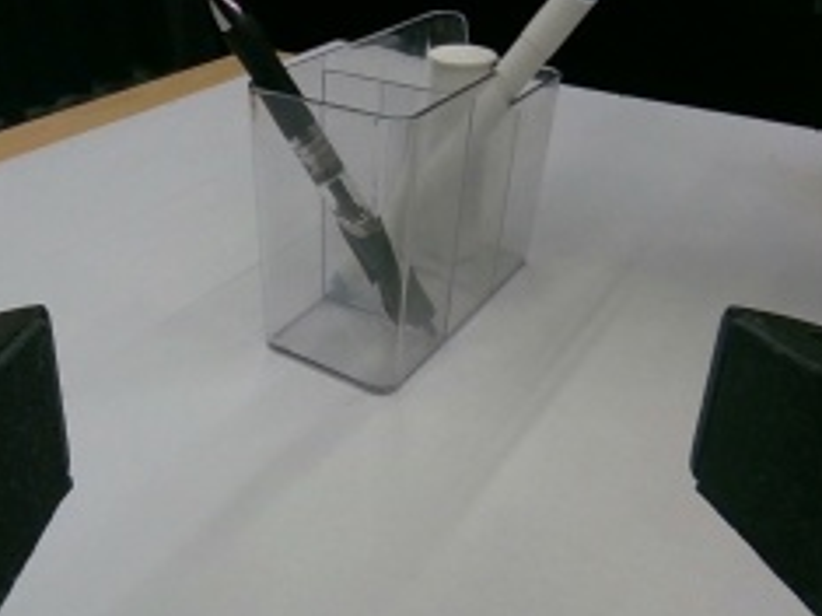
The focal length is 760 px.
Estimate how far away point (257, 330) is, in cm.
31.4
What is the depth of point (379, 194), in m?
0.23
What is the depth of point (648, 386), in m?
0.28
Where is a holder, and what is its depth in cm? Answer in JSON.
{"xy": [400, 204], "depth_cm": 23.3}
